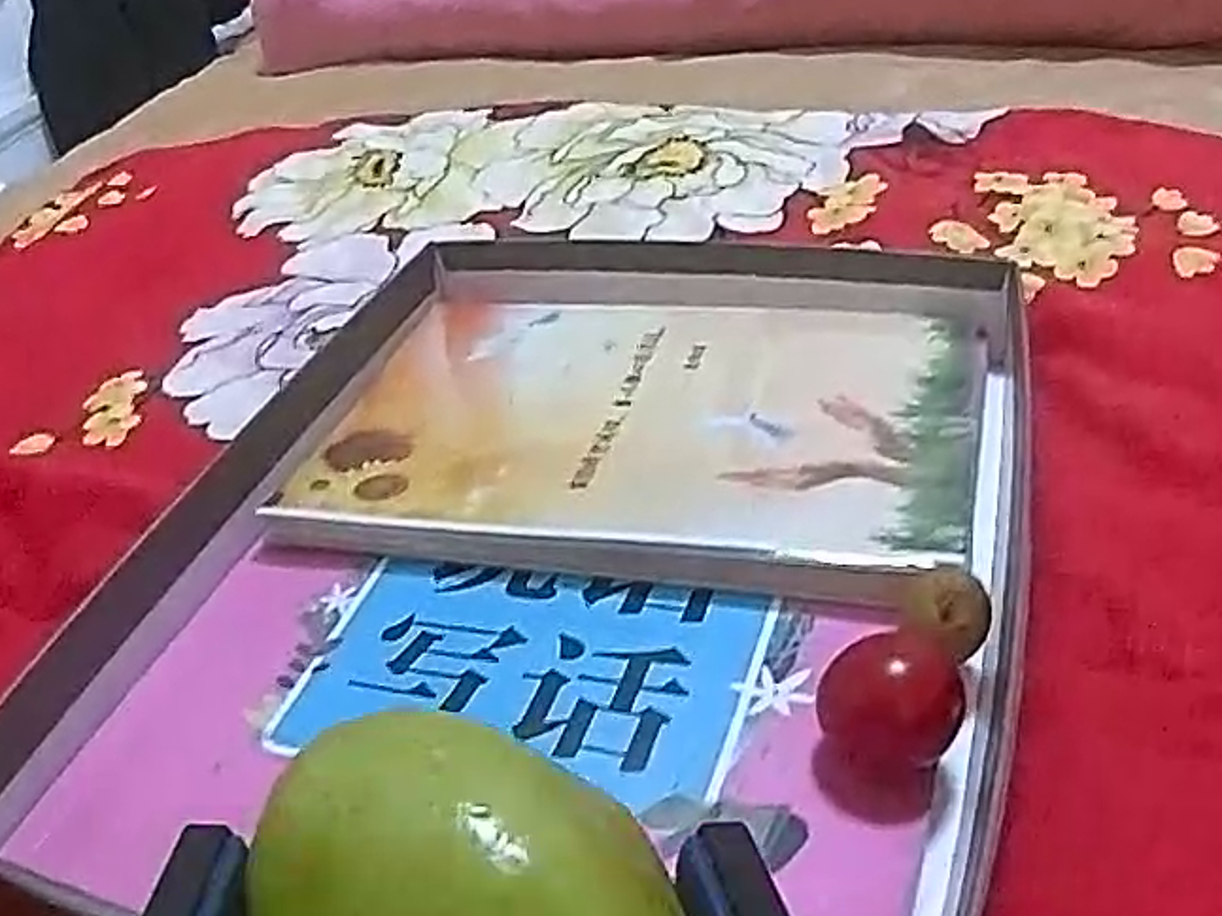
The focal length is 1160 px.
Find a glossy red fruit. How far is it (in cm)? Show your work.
Location: (886, 694)
Endpoints: (842, 758), (944, 646)
Size in the image = sqrt((944 - 842)^2 + (758 - 646)^2) = 151 px
Actual size ≈ 3.2 cm
Distance from the camera = focal length * actual size / size in the image = 1160 * 3.2 / 151 = 24.6 cm
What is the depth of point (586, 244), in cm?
42.2
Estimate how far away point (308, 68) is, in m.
0.871
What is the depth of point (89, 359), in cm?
47.8
